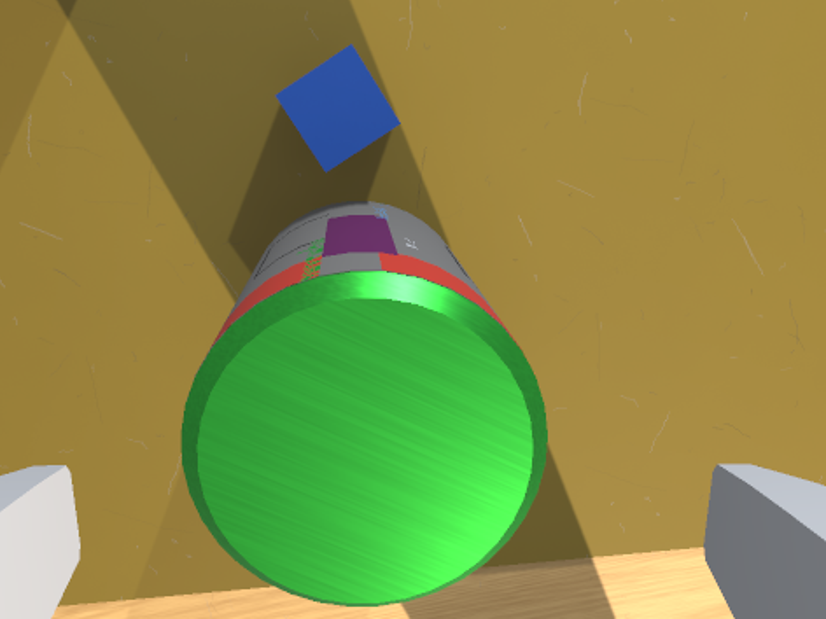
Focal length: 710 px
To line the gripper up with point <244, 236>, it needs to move 5 cm to the left.
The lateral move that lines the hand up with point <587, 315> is 7 cm to the right.
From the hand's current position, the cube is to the left.
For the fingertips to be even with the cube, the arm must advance 11 cm.
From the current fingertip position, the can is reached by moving 1 cm to the left, 1 cm up and 2 cm forward.
